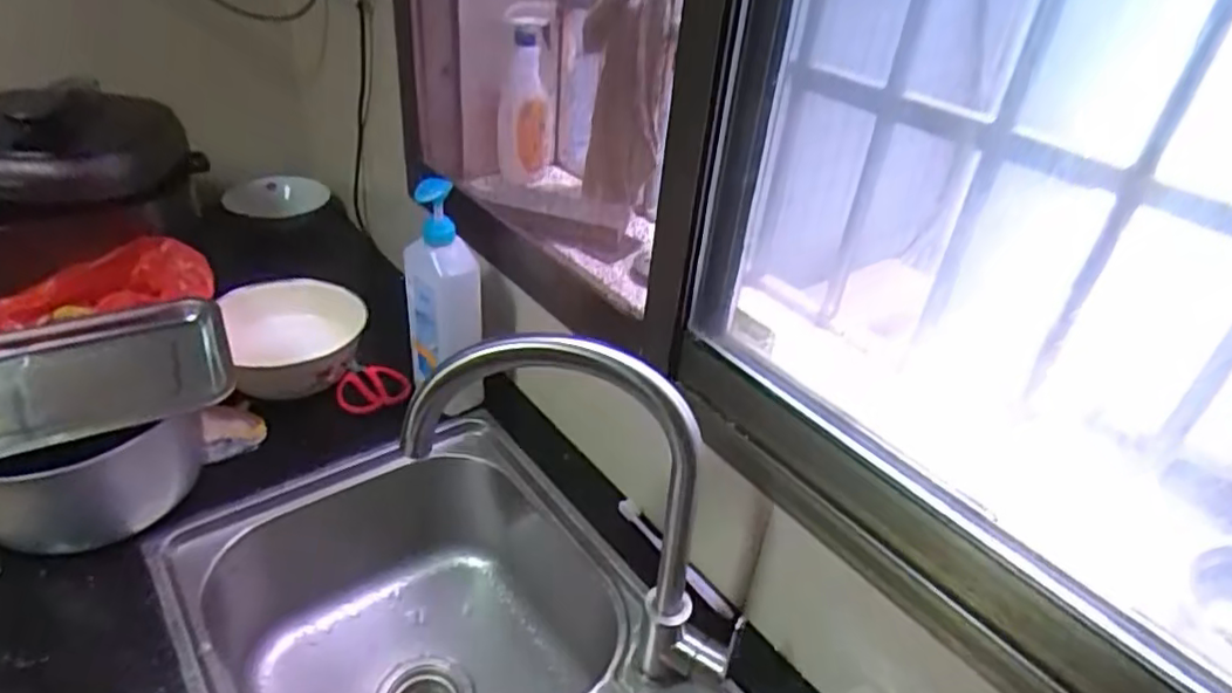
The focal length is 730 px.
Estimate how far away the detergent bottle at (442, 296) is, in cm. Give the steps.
Edge pixels: (435, 176), (453, 416)
Real span ≈ 29.0 cm
Span in pixels = sqrt((453 - 435)^2 + (416 - 176)^2) = 241 px
Distance from the camera = focal length * real span / span in pixels = 730 * 29.0 / 241 = 87.8 cm
